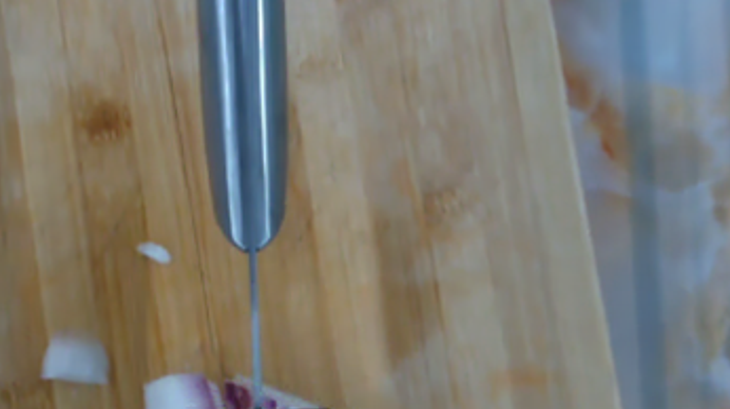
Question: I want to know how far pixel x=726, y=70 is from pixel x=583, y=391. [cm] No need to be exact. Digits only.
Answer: 14

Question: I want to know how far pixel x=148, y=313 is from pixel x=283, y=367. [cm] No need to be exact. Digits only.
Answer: 5

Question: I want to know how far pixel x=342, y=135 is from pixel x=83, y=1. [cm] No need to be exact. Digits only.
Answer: 11

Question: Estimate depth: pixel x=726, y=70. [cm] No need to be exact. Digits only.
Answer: 38

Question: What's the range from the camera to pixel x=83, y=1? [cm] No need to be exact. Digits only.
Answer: 34

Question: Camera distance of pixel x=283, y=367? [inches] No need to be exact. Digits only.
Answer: 13

